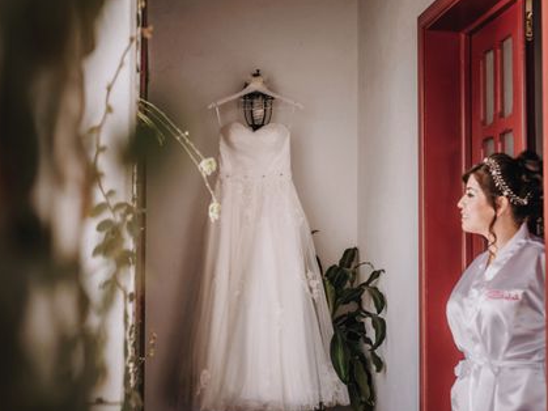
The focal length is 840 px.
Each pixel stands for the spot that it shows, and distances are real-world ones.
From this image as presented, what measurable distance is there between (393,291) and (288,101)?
113 cm

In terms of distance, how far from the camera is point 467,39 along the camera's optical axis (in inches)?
132

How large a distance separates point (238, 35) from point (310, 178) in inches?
32.5

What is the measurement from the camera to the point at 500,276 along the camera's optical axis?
252 cm

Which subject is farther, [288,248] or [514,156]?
[288,248]

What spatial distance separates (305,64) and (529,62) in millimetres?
1690

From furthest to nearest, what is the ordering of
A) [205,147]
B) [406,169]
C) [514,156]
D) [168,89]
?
[205,147] > [406,169] > [514,156] > [168,89]

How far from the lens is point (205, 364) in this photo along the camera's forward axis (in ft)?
12.7

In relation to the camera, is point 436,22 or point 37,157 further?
point 436,22

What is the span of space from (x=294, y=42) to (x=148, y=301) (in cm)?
154

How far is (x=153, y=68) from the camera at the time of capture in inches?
166

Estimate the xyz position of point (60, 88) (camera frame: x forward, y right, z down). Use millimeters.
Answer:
(206, -52, -29)

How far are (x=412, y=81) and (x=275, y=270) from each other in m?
1.08

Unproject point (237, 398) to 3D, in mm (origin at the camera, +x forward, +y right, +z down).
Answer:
(3752, -164, 863)

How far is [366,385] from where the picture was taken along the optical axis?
3907 millimetres

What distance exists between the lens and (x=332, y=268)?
13.5 ft

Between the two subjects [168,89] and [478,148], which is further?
[478,148]

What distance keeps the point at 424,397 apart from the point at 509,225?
2.82 ft

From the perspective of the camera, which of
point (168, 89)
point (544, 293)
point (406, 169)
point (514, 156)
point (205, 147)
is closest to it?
point (168, 89)

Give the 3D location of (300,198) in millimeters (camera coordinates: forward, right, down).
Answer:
(4382, 136, -37)

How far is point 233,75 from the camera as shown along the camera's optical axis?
4.34 meters

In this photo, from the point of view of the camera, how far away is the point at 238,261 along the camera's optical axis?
3.98 m

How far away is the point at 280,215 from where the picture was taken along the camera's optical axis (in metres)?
4.02
